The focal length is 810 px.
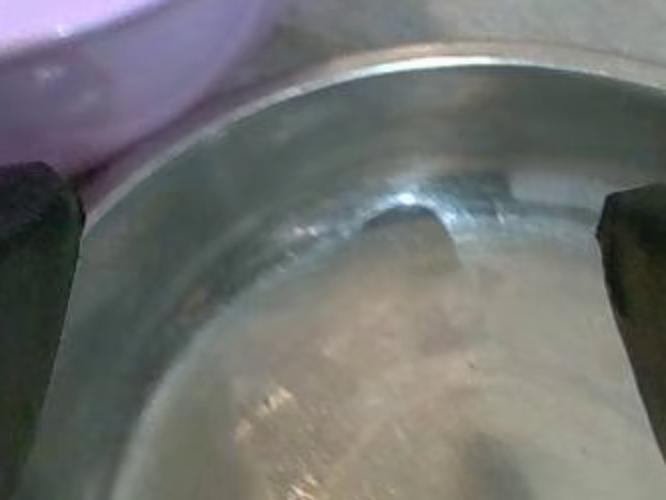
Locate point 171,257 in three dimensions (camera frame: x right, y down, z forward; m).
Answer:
(-0.025, 0.001, 0.124)

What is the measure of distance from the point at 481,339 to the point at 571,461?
0.074ft

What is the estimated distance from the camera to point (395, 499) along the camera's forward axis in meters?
0.124

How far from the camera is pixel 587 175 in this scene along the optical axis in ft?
0.451

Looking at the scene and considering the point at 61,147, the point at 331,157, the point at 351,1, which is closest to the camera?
the point at 61,147

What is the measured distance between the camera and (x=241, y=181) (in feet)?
0.416

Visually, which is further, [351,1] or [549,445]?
[351,1]

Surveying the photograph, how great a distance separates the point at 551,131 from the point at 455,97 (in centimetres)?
1.7

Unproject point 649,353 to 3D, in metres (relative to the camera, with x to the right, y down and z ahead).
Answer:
(0.036, 0.011, 0.097)

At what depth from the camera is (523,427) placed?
0.417 feet

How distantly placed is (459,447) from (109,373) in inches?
2.10

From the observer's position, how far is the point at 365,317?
0.450 feet

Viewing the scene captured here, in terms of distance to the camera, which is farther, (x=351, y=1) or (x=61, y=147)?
(x=351, y=1)

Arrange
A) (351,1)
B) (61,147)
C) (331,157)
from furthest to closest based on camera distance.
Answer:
(351,1) → (331,157) → (61,147)

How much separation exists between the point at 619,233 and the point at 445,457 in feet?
0.143

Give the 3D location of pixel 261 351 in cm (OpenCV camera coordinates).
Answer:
(-1.2, 1.6, 13.2)

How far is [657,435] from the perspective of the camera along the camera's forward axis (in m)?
0.100

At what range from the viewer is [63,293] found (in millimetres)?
93

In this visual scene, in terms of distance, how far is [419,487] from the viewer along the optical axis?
124 millimetres

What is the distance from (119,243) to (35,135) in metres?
0.021

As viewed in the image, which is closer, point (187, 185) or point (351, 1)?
point (187, 185)

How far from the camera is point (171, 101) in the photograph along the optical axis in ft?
0.390

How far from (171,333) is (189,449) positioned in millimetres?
18
